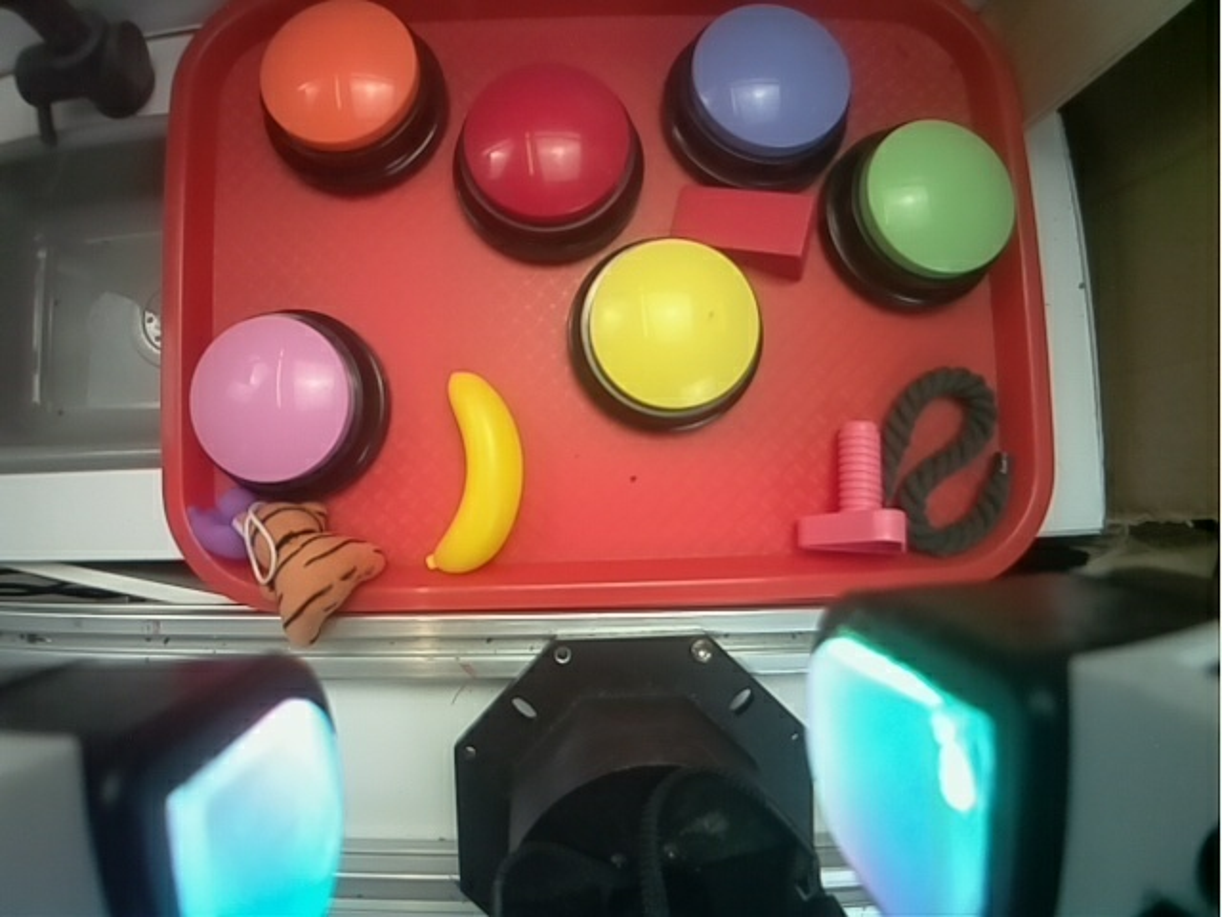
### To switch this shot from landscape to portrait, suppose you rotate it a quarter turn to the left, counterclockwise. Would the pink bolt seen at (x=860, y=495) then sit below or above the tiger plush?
above

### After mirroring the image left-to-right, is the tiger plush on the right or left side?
right

